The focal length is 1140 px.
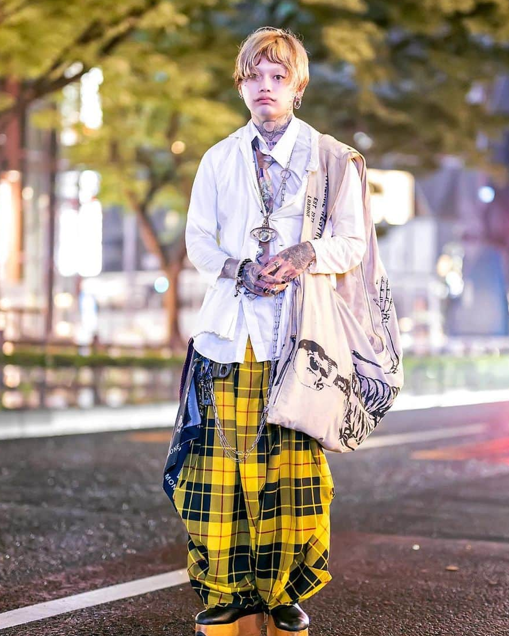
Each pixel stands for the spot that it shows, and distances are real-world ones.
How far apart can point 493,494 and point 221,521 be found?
5132 mm

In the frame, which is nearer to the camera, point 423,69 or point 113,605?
point 113,605

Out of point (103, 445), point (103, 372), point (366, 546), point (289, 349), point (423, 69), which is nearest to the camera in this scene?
point (289, 349)

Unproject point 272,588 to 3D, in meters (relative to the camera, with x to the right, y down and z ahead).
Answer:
(0.06, 0.87, 3.65)

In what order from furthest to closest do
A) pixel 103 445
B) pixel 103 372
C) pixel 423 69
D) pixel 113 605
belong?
pixel 423 69 > pixel 103 372 > pixel 103 445 > pixel 113 605

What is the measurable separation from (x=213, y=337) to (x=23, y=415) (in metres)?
11.4

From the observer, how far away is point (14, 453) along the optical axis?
435 inches

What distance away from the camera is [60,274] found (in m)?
59.6

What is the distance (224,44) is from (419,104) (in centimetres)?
461

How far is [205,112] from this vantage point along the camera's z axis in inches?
799

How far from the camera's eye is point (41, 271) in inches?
1519

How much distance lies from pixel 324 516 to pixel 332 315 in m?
0.66

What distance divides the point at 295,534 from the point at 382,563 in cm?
195

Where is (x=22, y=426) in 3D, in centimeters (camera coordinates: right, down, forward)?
(-295, 139, 1458)

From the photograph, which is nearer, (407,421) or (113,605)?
(113,605)

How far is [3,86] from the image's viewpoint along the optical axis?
3365 centimetres

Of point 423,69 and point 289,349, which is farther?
point 423,69

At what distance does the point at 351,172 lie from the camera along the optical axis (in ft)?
12.5

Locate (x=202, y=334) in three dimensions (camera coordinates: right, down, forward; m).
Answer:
(-0.17, 0.05, 3.69)

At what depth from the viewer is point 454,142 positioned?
23.0 metres

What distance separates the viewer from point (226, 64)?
19824mm

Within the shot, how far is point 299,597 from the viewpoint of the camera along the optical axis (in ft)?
12.2

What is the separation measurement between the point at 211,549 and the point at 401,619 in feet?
3.27
